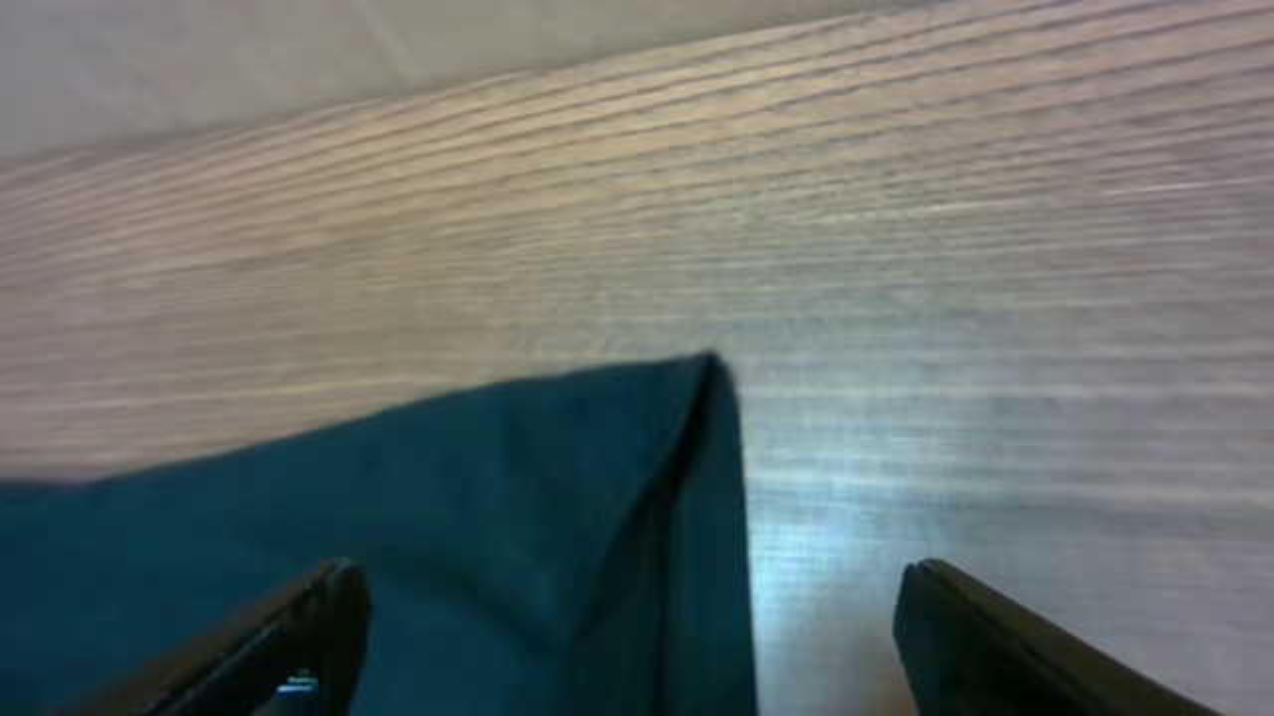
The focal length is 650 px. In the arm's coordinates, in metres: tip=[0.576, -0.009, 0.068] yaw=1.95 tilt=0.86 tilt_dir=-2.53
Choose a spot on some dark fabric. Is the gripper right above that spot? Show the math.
Dark fabric: pixel (528, 500)
Going straight down, the gripper lands at: (708, 608)
Gap right in the image ≈ -0.053 m
Gap up in the image ≈ 0.030 m
Image right, in the arm's axes = (cos(yaw), sin(yaw)) = (cos(1.95), sin(1.95)) = (-0.370, 0.929)
Image up, in the arm's axes = (-sin(yaw), cos(yaw)) = (-0.929, -0.370)
Move = gap right × image right + gap up × image up = -0.053 × (-0.370, 0.929) + 0.030 × (-0.929, -0.370) = (-0.008, -0.060) m
Target = tip + move = (0.576, -0.009) + (-0.008, -0.060) = (0.568, -0.069) m
Distance to move = √((-0.008)² + (-0.060)²) = 0.061 m
Lined up (within 0.02 m)? 0.061 ≥ 0.02, so no
